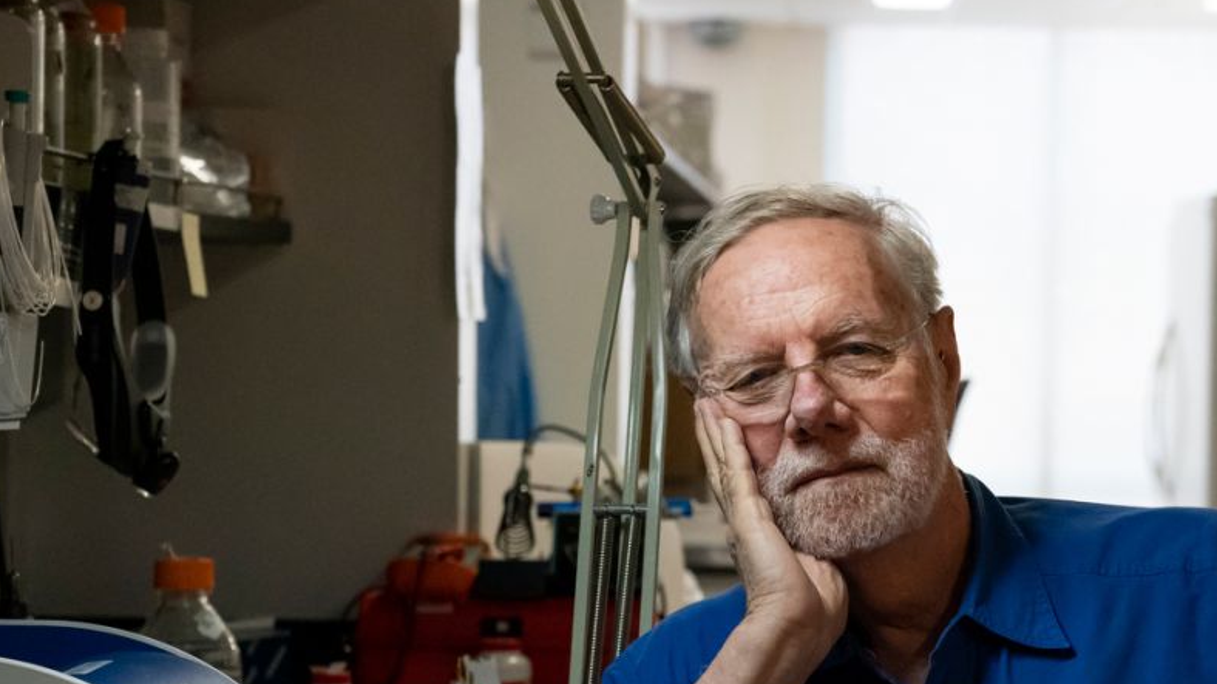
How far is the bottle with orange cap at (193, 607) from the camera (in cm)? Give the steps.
Endpoints: (161, 554), (242, 679)
Actual span ≈ 15.1 cm
Apparent span = sqrt((242 - 161)^2 + (679 - 554)^2) = 149 px
Focal length ≈ 2210 px
Depth = focal length * actual span / apparent span = 2210 * 15.1 / 149 = 224.0 cm
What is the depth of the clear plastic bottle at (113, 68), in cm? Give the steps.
Endpoints: (114, 2), (120, 141)
Actual span ≈ 14.2 cm
Apparent span = sqrt((120 - 114)^2 + (141 - 2)^2) = 139 px
Depth = focal length * actual span / apparent span = 2210 * 14.2 / 139 = 225.8 cm
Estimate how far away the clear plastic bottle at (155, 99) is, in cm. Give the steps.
Endpoints: (150, 27), (168, 178)
Actual span ≈ 16.3 cm
Apparent span = sqrt((168 - 150)^2 + (178 - 27)^2) = 152 px
Depth = focal length * actual span / apparent span = 2210 * 16.3 / 152 = 237.0 cm
